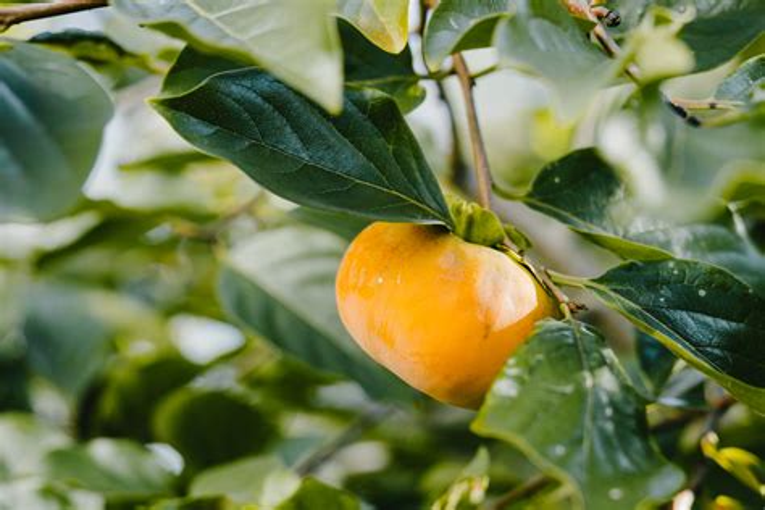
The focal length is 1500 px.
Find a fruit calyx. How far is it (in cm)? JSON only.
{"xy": [475, 223], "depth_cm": 49.4}
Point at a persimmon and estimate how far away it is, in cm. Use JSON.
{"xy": [436, 307], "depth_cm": 46.3}
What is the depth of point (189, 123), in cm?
48.6
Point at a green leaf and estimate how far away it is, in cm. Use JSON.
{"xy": [313, 147], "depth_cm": 49.7}
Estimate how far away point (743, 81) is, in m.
0.52
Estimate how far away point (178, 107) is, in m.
0.49
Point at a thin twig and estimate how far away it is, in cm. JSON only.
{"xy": [475, 133], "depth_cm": 53.7}
